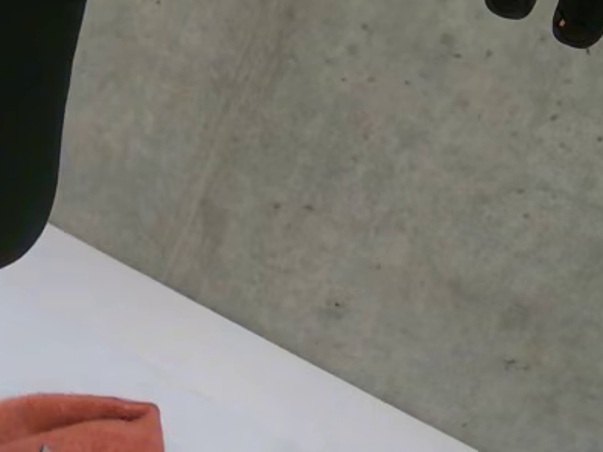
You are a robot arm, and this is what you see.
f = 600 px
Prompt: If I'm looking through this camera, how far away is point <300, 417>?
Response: 62.1 cm

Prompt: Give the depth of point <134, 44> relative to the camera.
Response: 73.2 cm

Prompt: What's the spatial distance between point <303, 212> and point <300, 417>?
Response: 22.5 cm

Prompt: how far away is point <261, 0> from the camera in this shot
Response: 68.1 cm

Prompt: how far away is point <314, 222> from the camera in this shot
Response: 70.2 cm

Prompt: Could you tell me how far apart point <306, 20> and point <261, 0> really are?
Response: 6.0 cm

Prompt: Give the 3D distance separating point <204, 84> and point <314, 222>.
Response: 21.2 cm

